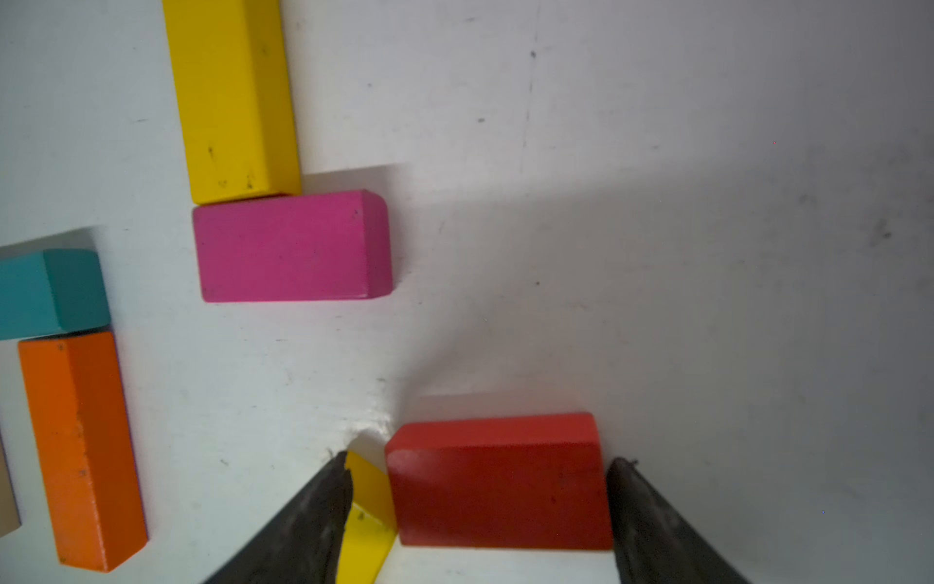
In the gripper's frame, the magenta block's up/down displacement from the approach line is 6 cm up.
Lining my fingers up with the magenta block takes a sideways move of 6 cm to the left.
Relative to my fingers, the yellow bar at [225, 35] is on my left.
